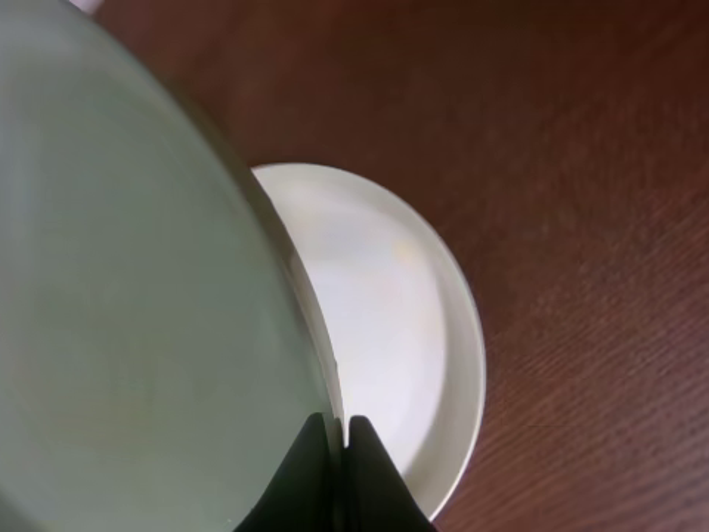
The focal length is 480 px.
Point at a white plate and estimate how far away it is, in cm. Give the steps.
Position in the image: (389, 281)
Opposite edges: (339, 170), (457, 484)
Apparent size = sqrt((457 - 339)^2 + (484 - 170)^2) = 335 px
Actual size ≈ 14.3 cm
Distance from the camera = focal length * actual size / apparent size = 480 * 14.3 / 335 = 20.5 cm
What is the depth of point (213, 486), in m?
0.113
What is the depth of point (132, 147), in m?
0.087
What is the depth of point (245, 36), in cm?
27.6
